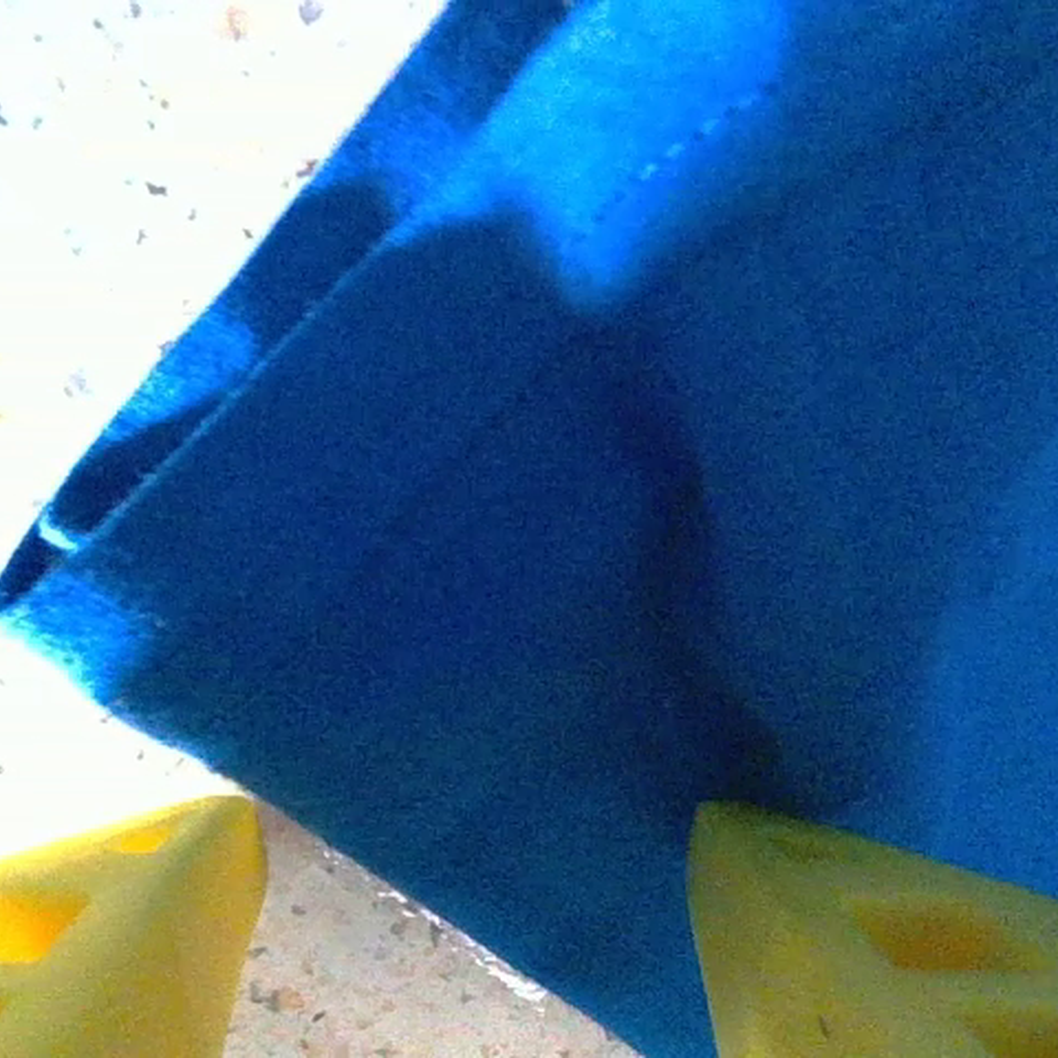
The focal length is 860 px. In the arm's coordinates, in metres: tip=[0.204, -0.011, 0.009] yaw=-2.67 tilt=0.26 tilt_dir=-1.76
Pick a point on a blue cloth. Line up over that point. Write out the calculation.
Blue cloth: at (664, 439)
Spot straight below the gripper: (467, 843)
Error right in the image ≈ 0.017 m
Error up in the image ≈ 0.044 m
Image right, in the arm's axes = (cos(yaw), sin(yaw)) = (cos(-2.67), sin(-2.67)) = (-0.891, -0.454)
Image up, in the arm's axes = (-sin(yaw), cos(yaw)) = (0.454, -0.891)
Move = error right × image right + error up × image up = 0.017 × (-0.891, -0.454) + 0.044 × (0.454, -0.891) = (0.005, -0.047) m
New position = tip + move = (0.204, -0.011) + (0.005, -0.047) = (0.209, -0.058) m
Distance to move = √(0.005² + (-0.047)²) = 0.047 m
Lined up to begin with (within 0.02 m)? 0.047 ≥ 0.02, so no
